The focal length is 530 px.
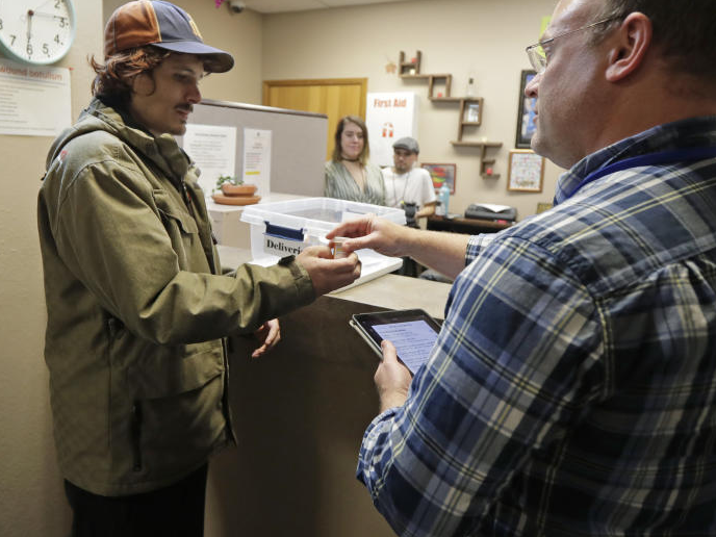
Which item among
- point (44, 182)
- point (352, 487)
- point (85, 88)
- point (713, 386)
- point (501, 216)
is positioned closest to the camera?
point (713, 386)

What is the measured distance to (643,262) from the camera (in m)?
0.46

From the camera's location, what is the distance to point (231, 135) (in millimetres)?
2507

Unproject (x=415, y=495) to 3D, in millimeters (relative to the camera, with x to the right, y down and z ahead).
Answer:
(60, 230, 545)

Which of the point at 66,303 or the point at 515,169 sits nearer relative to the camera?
the point at 66,303

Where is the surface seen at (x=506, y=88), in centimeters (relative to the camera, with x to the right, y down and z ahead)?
(134, -161, 462)

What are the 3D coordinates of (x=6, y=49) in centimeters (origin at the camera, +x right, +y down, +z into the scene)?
(-96, -60, 151)

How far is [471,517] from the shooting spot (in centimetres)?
54

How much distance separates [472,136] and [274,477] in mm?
4043

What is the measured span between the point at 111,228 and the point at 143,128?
0.31 metres

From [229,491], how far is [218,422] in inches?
20.4

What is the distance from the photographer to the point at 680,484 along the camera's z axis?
20.3 inches

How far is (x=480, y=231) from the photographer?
445 centimetres

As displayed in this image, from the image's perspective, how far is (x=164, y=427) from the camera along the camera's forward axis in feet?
3.55

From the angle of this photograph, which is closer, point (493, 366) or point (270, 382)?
point (493, 366)

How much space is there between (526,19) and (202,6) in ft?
9.91

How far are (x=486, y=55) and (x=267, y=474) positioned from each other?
426cm

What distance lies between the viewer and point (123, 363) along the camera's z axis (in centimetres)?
105

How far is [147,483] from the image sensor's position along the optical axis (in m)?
1.09

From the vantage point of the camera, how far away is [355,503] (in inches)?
52.4

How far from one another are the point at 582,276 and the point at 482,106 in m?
4.64

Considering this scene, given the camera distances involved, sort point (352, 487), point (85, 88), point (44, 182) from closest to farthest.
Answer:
point (44, 182) < point (352, 487) < point (85, 88)
